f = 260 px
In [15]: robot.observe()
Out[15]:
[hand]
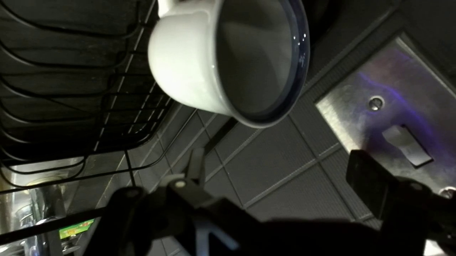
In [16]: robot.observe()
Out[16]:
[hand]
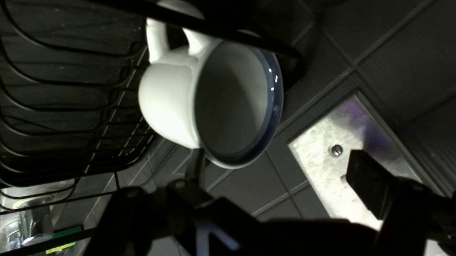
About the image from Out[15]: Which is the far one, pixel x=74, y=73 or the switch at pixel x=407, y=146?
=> Pixel x=74, y=73.
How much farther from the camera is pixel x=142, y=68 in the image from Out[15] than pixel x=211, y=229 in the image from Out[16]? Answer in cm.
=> 15.7 centimetres.
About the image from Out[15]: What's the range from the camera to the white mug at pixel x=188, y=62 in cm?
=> ~14.8 centimetres.
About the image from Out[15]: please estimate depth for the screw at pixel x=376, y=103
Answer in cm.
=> ~15.9 centimetres.
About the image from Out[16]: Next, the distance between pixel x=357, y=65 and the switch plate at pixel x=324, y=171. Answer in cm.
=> ~7.6 centimetres.
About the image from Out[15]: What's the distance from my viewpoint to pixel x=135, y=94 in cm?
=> ~27.2 centimetres.
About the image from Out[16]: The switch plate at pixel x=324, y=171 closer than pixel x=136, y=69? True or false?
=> True.
